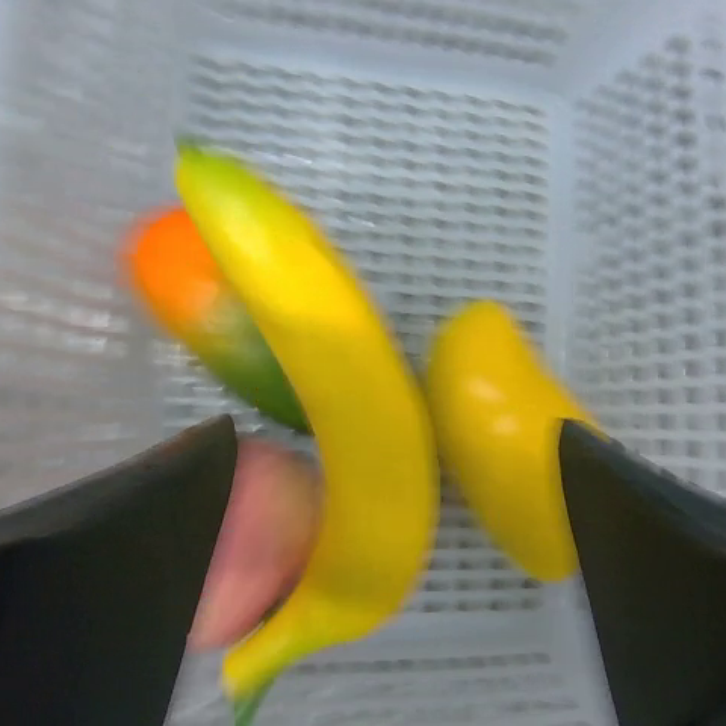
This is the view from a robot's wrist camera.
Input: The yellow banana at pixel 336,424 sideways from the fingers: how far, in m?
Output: left 0.021
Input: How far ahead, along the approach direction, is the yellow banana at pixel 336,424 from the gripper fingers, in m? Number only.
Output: 0.028
